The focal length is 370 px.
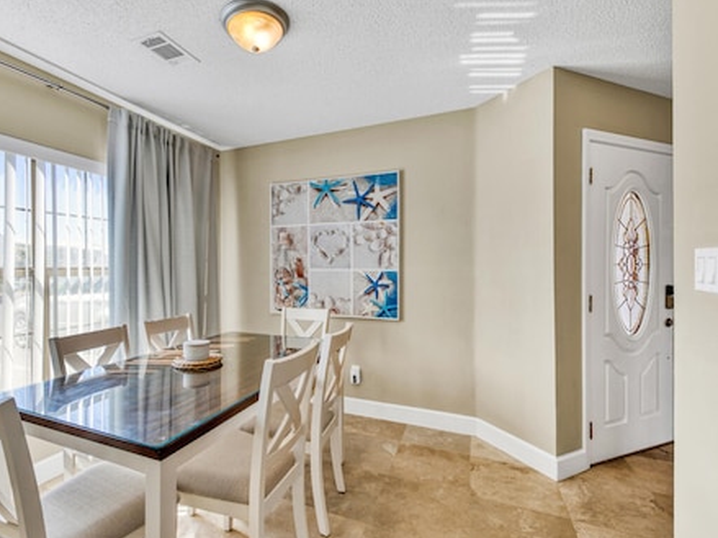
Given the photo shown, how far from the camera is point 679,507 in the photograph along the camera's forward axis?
1135 millimetres

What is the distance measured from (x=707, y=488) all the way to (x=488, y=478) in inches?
56.5

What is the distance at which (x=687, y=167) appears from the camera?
1.13 m

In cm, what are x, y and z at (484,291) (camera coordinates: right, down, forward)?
(87, 17, 283)

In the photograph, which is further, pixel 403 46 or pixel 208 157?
pixel 208 157

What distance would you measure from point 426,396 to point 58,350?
96.9 inches

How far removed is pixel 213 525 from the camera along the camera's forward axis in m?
1.70

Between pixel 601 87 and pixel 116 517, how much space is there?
323cm

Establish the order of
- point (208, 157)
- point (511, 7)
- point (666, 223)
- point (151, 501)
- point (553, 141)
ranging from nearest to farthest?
point (151, 501), point (511, 7), point (553, 141), point (666, 223), point (208, 157)

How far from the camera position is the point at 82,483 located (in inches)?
44.9

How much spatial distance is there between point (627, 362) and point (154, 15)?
3313 mm

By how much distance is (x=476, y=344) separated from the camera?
9.50 ft

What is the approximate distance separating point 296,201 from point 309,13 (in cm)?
172

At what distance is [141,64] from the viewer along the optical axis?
6.54ft

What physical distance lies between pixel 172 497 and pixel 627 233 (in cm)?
290

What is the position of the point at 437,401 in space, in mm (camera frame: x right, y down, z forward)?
(566, 1035, 2955)

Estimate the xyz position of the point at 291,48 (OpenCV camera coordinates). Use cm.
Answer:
(-38, -115, 195)

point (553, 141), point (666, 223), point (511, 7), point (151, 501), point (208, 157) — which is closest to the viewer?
point (151, 501)

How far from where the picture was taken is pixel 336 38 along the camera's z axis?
6.22ft

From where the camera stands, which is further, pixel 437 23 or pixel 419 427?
pixel 419 427

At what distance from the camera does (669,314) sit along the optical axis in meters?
2.77

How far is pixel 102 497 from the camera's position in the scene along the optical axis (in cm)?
107

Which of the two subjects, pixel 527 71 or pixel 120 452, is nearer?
pixel 120 452
